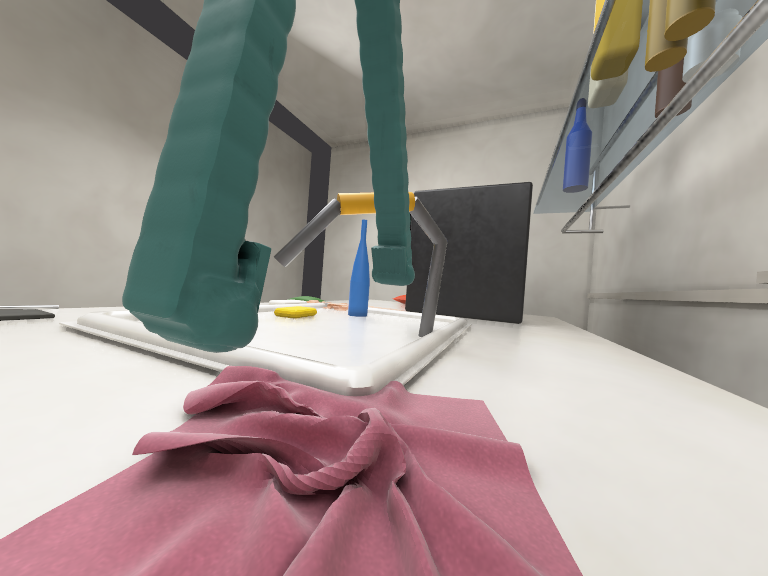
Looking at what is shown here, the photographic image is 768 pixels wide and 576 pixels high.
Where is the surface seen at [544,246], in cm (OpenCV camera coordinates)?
(145.0, -37.5, 244.9)

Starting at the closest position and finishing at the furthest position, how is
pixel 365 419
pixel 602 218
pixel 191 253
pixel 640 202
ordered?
pixel 191 253 < pixel 365 419 < pixel 640 202 < pixel 602 218

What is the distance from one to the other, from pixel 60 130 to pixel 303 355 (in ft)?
8.010

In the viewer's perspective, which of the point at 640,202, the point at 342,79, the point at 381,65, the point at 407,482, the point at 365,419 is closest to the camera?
the point at 407,482

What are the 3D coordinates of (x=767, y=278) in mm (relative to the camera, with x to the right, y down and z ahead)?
(964, -24, 681)

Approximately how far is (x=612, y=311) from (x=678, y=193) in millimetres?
870

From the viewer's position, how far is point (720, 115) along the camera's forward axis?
3.181ft

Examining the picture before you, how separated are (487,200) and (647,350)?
1090 mm

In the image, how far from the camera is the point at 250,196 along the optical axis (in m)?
0.109

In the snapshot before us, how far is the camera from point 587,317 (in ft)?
7.565

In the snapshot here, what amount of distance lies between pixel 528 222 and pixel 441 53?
163.3cm

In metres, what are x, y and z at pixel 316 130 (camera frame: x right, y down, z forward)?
(-0.765, -1.785, 3.073)

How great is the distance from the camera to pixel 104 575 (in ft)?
0.340

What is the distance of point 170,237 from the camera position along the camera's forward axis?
94mm

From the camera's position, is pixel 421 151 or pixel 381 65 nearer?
pixel 381 65

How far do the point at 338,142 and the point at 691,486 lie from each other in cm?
373.1

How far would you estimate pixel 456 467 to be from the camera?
18.2 cm

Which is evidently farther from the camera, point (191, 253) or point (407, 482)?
point (407, 482)

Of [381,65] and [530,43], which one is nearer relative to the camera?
[381,65]

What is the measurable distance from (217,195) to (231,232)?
13 millimetres

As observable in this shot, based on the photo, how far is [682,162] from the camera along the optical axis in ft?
3.834

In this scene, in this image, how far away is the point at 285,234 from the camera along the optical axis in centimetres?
332.8

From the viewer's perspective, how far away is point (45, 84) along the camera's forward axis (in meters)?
1.567
